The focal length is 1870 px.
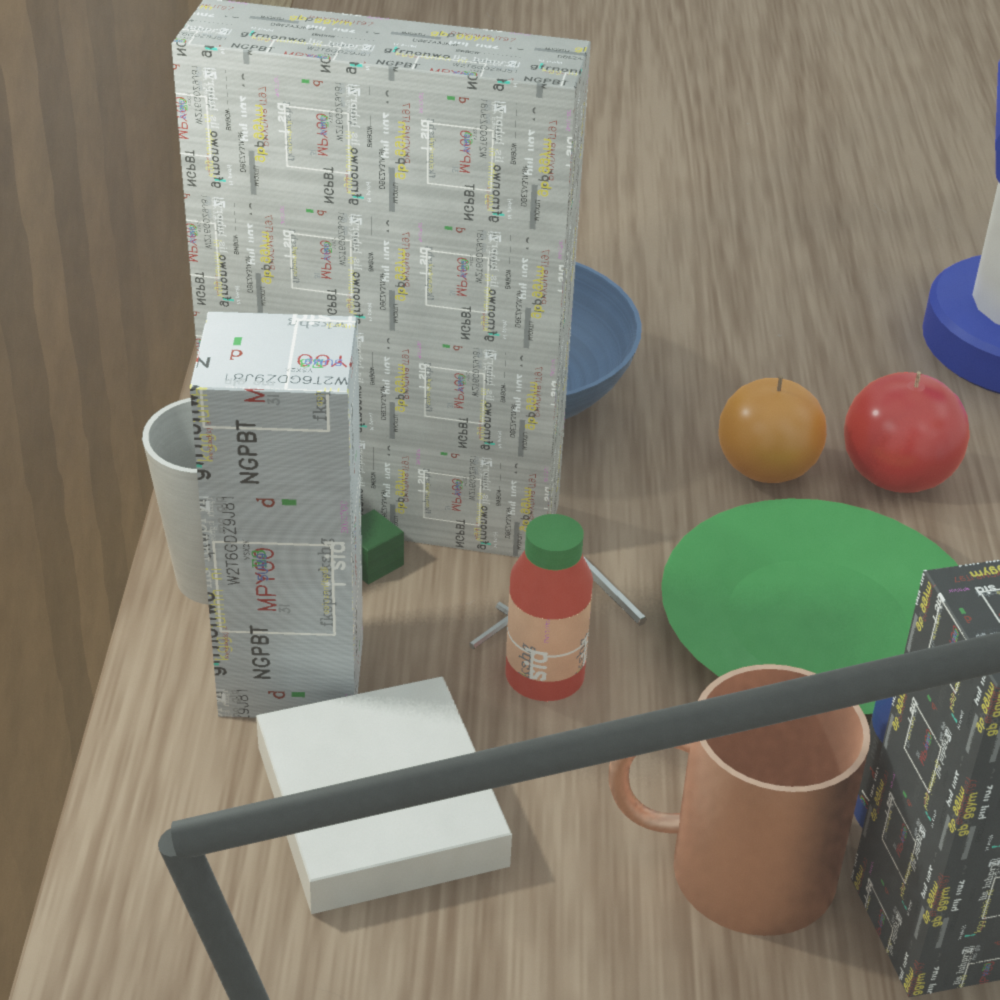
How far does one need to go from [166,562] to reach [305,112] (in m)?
0.291

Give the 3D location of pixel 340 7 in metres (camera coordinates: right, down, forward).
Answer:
(-0.144, -0.445, 1.683)

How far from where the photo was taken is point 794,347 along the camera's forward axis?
1.284m

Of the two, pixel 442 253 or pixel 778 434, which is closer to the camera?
pixel 442 253

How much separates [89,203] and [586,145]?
17.66 inches

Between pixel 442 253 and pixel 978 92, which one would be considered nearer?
pixel 442 253

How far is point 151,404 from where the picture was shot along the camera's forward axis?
1.952 meters

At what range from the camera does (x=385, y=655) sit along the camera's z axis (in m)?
1.034

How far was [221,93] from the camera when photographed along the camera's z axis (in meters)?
0.945

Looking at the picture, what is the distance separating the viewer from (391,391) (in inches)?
41.04

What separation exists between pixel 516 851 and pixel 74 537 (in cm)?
81.3

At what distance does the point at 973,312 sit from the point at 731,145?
32.1cm

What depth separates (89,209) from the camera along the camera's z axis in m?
1.630

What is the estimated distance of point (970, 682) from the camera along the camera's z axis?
2.503ft

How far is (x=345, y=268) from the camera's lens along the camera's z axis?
99.7cm

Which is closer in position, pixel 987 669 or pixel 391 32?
pixel 987 669

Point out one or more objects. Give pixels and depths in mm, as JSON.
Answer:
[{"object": "box", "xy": [391, 838], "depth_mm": 900}, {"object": "cube", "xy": [380, 546], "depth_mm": 1068}]

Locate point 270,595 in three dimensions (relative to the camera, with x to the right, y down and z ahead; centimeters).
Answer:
(-11.5, 4.8, 93.8)
